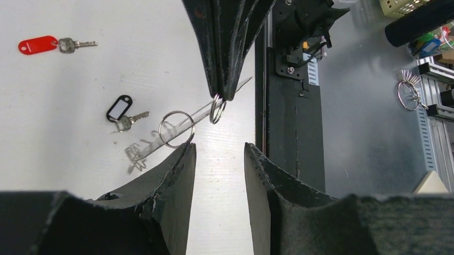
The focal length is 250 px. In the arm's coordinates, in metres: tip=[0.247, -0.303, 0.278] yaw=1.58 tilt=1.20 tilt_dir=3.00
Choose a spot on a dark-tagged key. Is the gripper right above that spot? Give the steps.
Dark-tagged key: at (120, 109)
Going straight down, the gripper lands at: (157, 175)
Offset right in the picture ≈ -0.063 m
Offset up in the picture ≈ 0.095 m
Picture right, in the arm's axes = (cos(yaw), sin(yaw)) = (cos(1.58), sin(1.58)) = (-0.009, 1.000)
Picture up, in the arm's axes = (-sin(yaw), cos(yaw)) = (-1.000, -0.009)
Move = offset right × picture right + offset up × picture up = -0.063 × (-0.009, 1.000) + 0.095 × (-1.000, -0.009) = (-0.094, -0.064) m
Goal = tip + move = (0.247, -0.303) + (-0.094, -0.064) = (0.153, -0.367) m
Distance to move = √((-0.094)² + (-0.064)²) = 0.114 m
Lined up (within 0.02 m)? 0.114 ≥ 0.02, so no
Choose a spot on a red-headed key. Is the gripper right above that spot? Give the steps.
Red-headed key: at (39, 45)
Going straight down, the gripper lands at: (157, 175)
Offset right in the picture ≈ -0.183 m
Offset up in the picture ≈ 0.176 m
Picture right, in the arm's axes = (cos(yaw), sin(yaw)) = (cos(1.58), sin(1.58)) = (-0.009, 1.000)
Picture up, in the arm's axes = (-sin(yaw), cos(yaw)) = (-1.000, -0.009)
Move = offset right × picture right + offset up × picture up = -0.183 × (-0.009, 1.000) + 0.176 × (-1.000, -0.009) = (-0.174, -0.185) m
Goal = tip + move = (0.247, -0.303) + (-0.174, -0.185) = (0.073, -0.488) m
Distance to move = √((-0.174)² + (-0.185)²) = 0.254 m
Lined up (within 0.02 m)? 0.254 ≥ 0.02, so no
